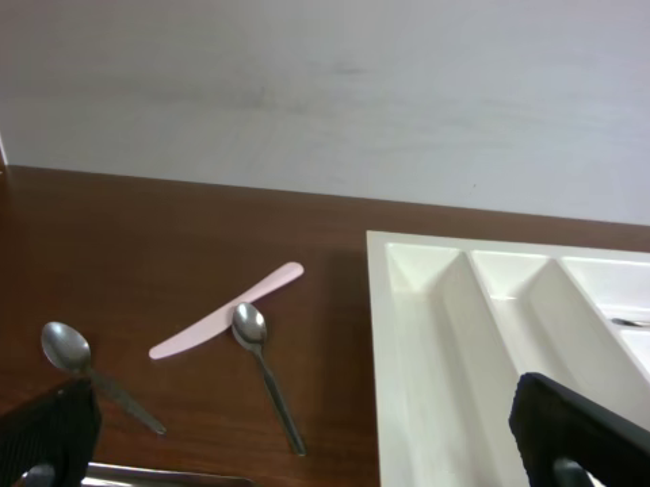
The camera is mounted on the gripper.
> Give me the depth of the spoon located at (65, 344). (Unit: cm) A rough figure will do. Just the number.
32
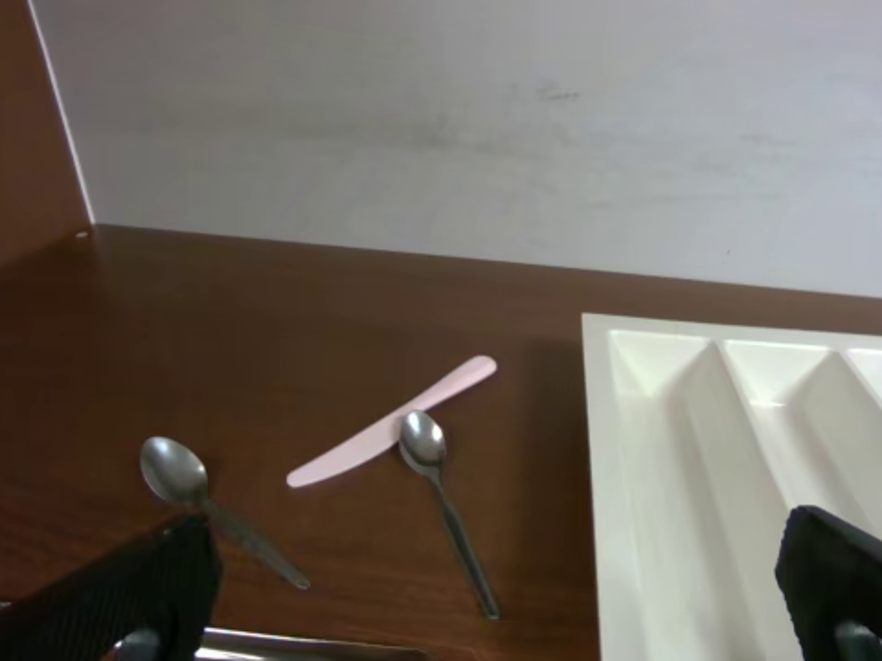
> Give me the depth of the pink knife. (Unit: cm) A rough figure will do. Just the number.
37
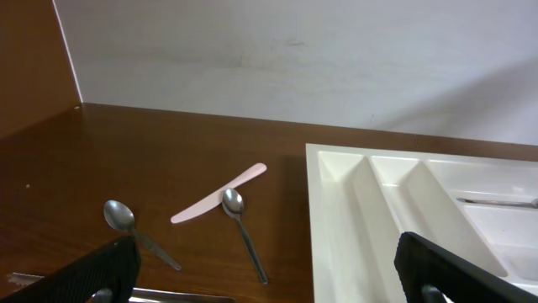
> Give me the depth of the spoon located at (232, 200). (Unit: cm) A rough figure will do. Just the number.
35
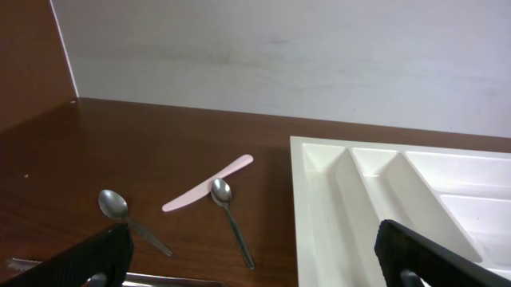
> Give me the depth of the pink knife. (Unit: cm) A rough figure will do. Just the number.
37
